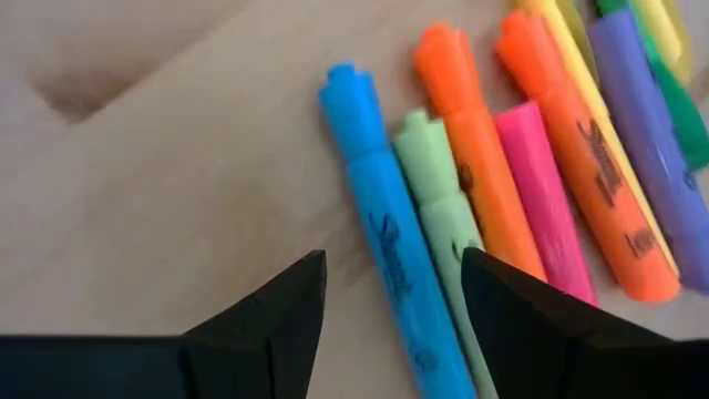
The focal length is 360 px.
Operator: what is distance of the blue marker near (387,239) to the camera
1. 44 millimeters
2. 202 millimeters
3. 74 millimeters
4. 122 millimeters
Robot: 4. 122 millimeters
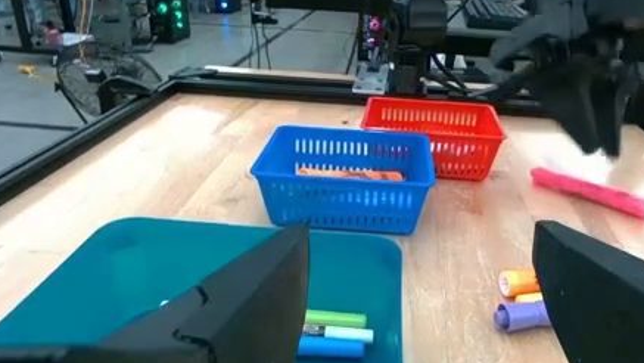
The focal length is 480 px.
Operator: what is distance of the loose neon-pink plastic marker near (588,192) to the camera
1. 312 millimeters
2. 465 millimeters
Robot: 2. 465 millimeters
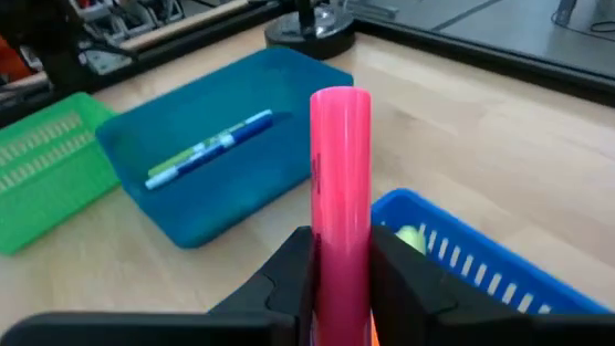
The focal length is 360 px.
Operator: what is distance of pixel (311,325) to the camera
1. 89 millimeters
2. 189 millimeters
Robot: 1. 89 millimeters
